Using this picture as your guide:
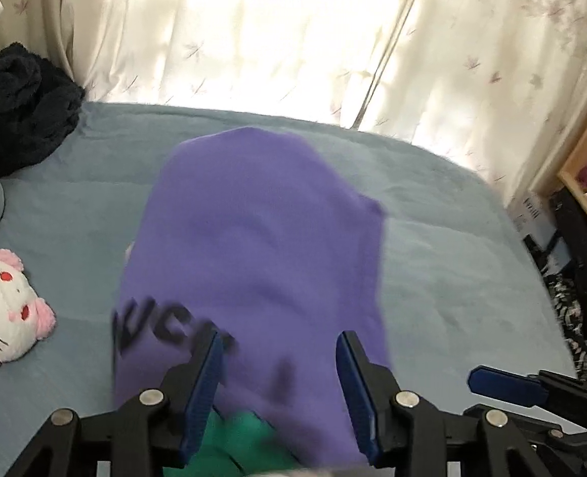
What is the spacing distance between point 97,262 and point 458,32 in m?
1.117

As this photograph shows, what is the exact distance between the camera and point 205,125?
0.789 metres

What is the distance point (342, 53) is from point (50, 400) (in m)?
1.048

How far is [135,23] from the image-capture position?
2.077 feet

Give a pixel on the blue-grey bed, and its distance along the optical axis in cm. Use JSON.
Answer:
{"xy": [444, 283], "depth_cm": 63.1}

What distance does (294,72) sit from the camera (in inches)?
33.23

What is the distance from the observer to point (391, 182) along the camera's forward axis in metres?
0.827

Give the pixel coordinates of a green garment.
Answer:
(237,450)

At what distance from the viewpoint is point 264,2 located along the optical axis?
2.174 feet

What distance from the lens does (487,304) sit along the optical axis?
63.0 cm

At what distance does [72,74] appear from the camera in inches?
26.97

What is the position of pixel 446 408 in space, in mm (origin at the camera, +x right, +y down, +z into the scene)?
(278, 296, 444)

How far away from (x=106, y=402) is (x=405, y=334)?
0.501m

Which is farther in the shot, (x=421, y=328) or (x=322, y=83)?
(x=322, y=83)

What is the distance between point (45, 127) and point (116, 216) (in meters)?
0.381

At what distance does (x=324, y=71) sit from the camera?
0.847 m

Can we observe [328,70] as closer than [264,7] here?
No

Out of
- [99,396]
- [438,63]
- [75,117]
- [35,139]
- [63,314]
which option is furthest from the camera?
[438,63]

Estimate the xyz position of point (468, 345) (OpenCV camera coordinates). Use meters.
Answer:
(0.367, 0.214, 0.543)

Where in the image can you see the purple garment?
(257,248)
